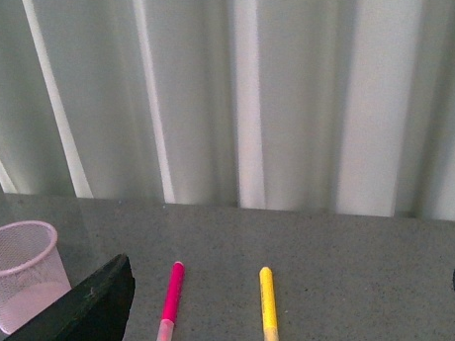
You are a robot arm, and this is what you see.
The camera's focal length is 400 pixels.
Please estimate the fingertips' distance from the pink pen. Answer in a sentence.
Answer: I'd put it at 38.6 centimetres.
